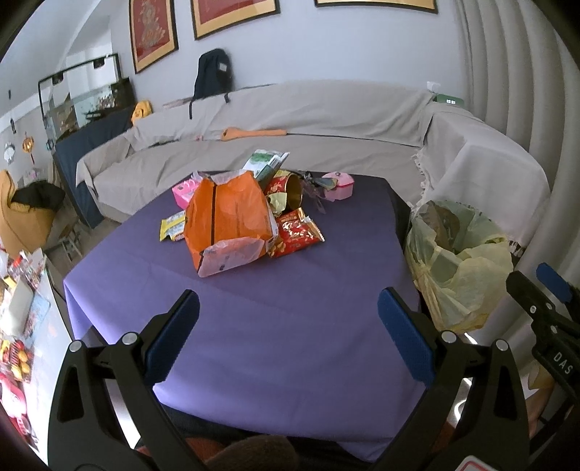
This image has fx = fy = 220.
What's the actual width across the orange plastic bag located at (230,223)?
12.4 cm
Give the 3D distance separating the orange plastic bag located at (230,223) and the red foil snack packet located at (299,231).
9.9 cm
